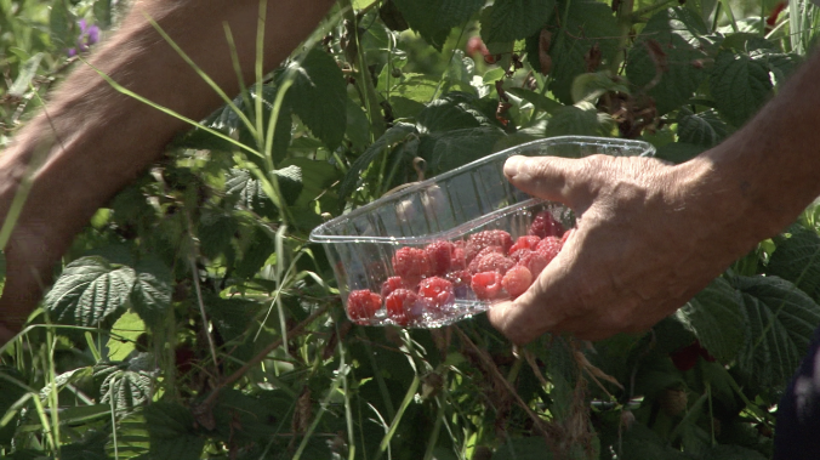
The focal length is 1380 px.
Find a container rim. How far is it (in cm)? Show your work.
Position in the image: (421, 185)
Endpoints: (309, 238), (644, 141)
Size in pixels = √((644 − 309)² + (238 − 141)²) = 349 px
Actual size ≈ 17.5 cm
Distance from the camera = focal length × actual size / size in pixels = 1380 × 17.5 / 349 = 69.2 cm
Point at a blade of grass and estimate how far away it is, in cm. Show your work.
Position in the image: (170, 112)
Endpoints: (83, 61), (261, 155)
Size in pixels = √((261 − 83)² + (155 − 61)²) = 201 px
Actual size ≈ 9.5 cm
Distance from the camera = focal length × actual size / size in pixels = 1380 × 9.5 / 201 = 65.2 cm
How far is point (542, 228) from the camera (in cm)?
69.9
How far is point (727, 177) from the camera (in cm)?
63.0
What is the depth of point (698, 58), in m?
0.778
